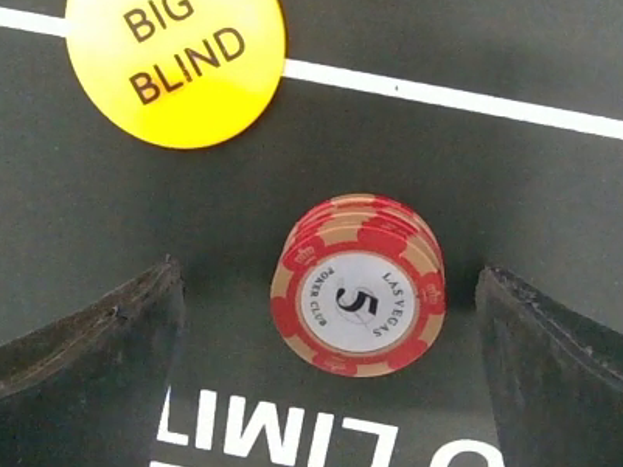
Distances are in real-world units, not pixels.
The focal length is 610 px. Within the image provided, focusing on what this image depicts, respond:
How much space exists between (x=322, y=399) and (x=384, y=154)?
0.073 metres

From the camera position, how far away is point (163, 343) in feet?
0.447

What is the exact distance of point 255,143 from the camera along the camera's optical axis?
0.471 feet

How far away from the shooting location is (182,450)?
18.7 centimetres

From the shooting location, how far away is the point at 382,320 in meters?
0.140

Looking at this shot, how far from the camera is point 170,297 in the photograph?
0.141 metres

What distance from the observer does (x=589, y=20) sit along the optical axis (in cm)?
12.4

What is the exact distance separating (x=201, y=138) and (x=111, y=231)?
0.038 metres

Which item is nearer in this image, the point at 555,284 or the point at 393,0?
the point at 393,0

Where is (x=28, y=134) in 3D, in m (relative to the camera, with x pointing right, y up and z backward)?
(-0.069, 0.024, -0.149)

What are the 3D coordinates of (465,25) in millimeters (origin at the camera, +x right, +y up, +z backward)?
(33, 45, -127)

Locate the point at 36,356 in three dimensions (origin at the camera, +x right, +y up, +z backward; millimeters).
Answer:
(-40, -18, -91)

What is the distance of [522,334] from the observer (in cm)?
11.2

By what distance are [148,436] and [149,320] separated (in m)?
0.024

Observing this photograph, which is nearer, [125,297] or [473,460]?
[125,297]

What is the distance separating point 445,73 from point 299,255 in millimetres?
52

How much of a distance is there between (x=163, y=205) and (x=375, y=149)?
0.054 meters

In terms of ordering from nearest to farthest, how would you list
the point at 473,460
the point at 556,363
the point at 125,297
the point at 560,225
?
the point at 556,363 < the point at 125,297 < the point at 560,225 < the point at 473,460

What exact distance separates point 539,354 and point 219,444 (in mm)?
112

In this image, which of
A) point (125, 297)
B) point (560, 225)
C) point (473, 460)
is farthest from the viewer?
point (473, 460)

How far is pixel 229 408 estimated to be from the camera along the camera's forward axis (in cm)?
17.8

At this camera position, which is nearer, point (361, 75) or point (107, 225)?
point (361, 75)

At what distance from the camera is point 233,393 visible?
0.575 ft
